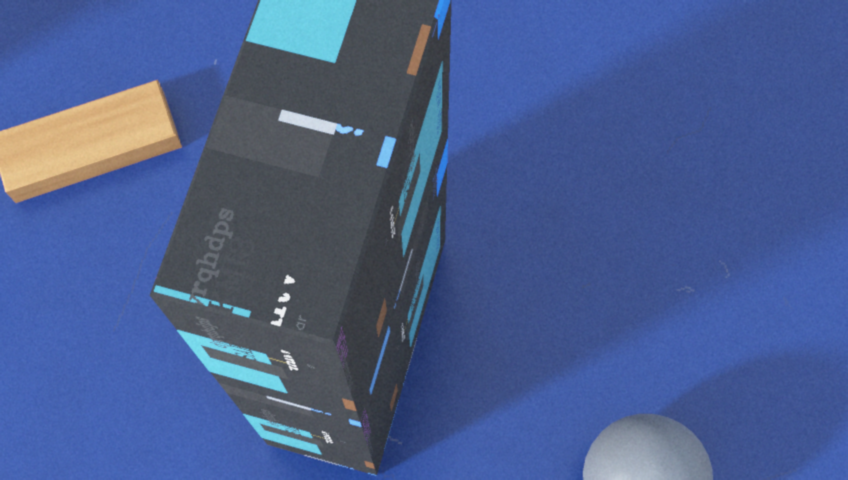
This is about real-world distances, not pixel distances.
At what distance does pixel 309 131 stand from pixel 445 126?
8.5 cm

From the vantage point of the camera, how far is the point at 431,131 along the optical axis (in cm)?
29.5

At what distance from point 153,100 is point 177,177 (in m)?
0.03

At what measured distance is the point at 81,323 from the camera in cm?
41.6

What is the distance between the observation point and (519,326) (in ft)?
1.36

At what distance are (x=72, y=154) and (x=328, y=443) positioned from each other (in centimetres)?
14.6

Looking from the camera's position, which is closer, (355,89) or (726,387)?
(355,89)

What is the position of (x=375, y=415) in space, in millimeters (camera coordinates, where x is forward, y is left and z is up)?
(341, 14, -49)

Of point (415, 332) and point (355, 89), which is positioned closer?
point (355, 89)

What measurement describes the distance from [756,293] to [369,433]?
15.6 centimetres

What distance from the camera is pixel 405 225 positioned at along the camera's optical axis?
0.29 meters

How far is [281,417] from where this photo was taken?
336mm

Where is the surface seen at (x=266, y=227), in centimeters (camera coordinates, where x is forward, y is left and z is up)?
(23.8, 3.1, 0.2)

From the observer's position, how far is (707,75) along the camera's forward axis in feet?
1.46

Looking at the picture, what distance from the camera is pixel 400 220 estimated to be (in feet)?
0.92

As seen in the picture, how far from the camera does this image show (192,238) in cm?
23.8

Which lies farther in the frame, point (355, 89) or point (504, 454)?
point (504, 454)
